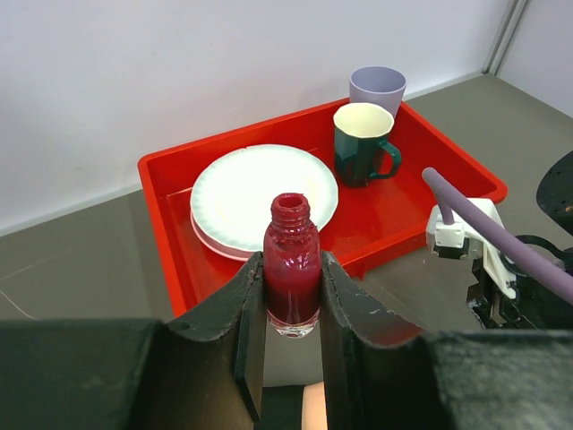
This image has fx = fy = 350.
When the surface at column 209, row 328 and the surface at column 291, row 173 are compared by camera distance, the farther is the surface at column 291, row 173.
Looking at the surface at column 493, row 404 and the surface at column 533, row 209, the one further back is the surface at column 533, row 209.
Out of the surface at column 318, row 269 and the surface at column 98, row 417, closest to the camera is the surface at column 98, row 417.
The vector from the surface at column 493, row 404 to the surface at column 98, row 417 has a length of 0.034 meters.
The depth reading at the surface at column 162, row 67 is 0.508 meters.
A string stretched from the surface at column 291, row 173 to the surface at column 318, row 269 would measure 0.430 meters.
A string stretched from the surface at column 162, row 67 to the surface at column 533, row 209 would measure 0.596 meters.
